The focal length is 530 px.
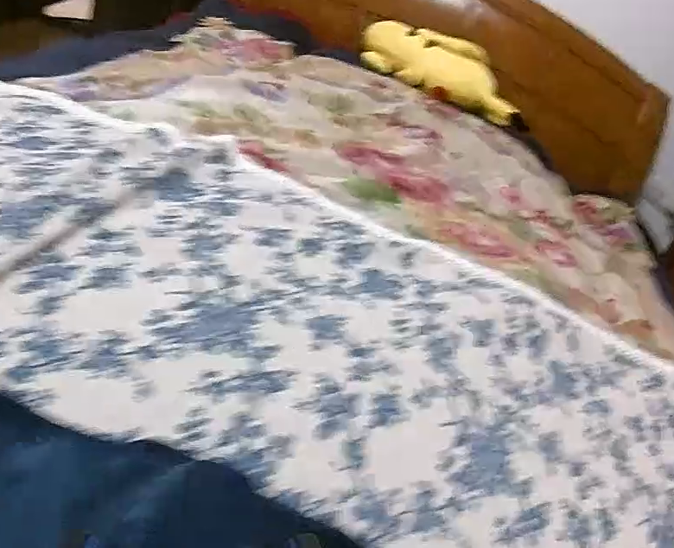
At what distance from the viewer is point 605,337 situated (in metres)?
0.629

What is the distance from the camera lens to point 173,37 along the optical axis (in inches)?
46.58

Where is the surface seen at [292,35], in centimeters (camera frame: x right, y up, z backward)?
(-8.1, 67.8, -142.4)

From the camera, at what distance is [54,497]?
178 mm

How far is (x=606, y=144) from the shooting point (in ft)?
4.927

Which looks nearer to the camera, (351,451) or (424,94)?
(351,451)

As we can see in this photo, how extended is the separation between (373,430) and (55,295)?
0.234m

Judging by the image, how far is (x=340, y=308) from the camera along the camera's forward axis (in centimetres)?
45.0

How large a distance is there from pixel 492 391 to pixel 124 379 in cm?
30.2

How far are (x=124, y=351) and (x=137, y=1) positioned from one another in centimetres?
114.3

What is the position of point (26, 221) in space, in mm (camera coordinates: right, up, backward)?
(-233, 51, -371)

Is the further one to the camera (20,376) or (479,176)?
(479,176)

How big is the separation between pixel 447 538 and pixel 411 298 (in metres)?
0.253

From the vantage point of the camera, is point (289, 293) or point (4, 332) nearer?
point (4, 332)

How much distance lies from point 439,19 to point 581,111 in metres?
0.485

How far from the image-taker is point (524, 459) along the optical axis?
0.393 m

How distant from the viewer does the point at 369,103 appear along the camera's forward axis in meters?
1.212

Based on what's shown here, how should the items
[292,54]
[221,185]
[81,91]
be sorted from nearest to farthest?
[221,185]
[81,91]
[292,54]

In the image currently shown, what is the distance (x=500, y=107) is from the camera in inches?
53.69

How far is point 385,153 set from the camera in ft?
3.090

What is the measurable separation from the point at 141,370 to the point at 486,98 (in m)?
1.316

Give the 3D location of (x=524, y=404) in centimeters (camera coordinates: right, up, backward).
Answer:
(17.0, -10.4, -45.2)

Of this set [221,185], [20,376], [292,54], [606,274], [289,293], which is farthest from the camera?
[292,54]
